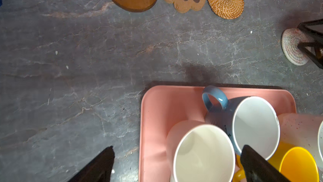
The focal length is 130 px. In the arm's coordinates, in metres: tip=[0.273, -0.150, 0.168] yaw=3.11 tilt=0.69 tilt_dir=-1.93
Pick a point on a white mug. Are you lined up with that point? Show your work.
White mug: pixel (204, 160)
Spot straight below the gripper: (154, 124)
Error right in the image ≈ 0.076 m
Error up in the image ≈ -0.049 m
Image right, in the arm's axes = (cos(yaw), sin(yaw)) = (cos(3.11), sin(3.11)) = (-1.000, 0.032)
Image up, in the arm's axes = (-sin(yaw), cos(yaw)) = (-0.032, -1.000)
Move = error right · image right + error up · image up = 0.076 · (-1.000, 0.032) + (-0.049) · (-0.032, -1.000) = (-0.074, 0.051) m
New position = tip + move = (0.273, -0.150) + (-0.074, 0.051) = (0.199, -0.099) m
Distance to move = √((-0.074)² + 0.051²) = 0.090 m
Lined up (within 0.02 m)? 0.090 ≥ 0.02, so no
